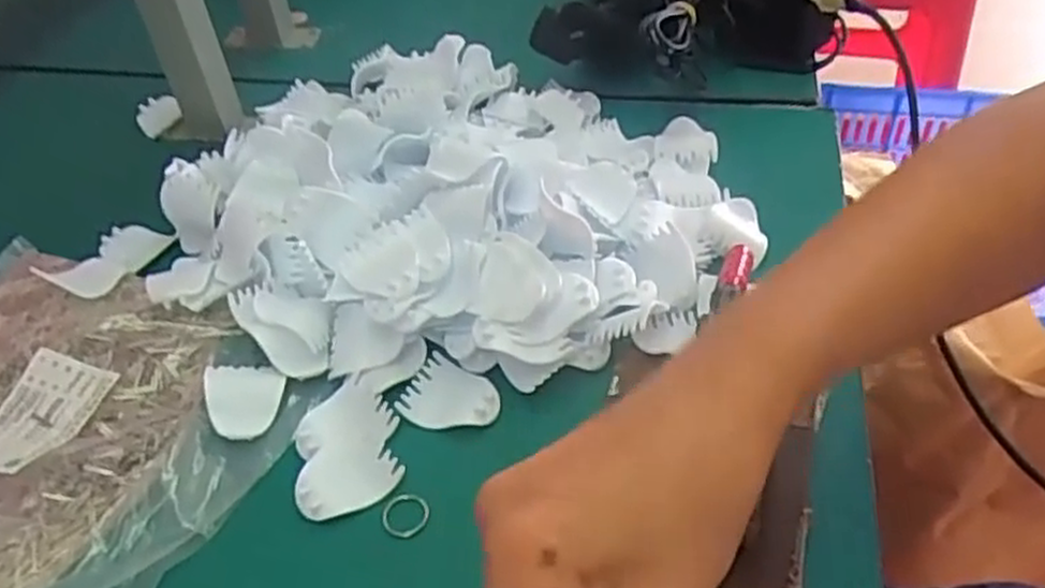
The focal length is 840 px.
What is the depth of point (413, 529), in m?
0.38
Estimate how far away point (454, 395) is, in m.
0.42
